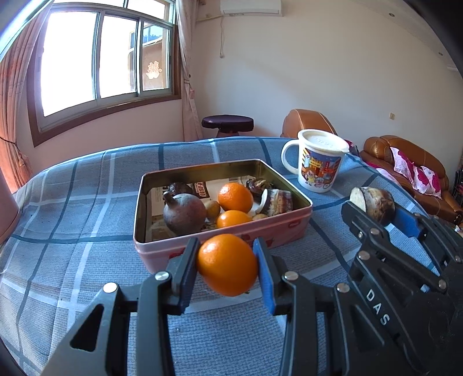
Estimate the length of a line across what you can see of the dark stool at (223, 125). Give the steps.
True size ≈ 56.8 cm
Edge pixels: (203, 127), (254, 123)
Size in pixels = √((254 - 203)² + (127 - 123)²) = 51 px
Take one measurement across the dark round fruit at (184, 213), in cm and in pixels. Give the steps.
True size ≈ 5.0 cm
Edge pixels: (163, 213), (206, 214)
Size in pixels = √((206 - 163)² + (214 - 213)²) = 43 px
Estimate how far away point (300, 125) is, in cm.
111.1
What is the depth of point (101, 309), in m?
0.05
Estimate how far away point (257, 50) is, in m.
1.68
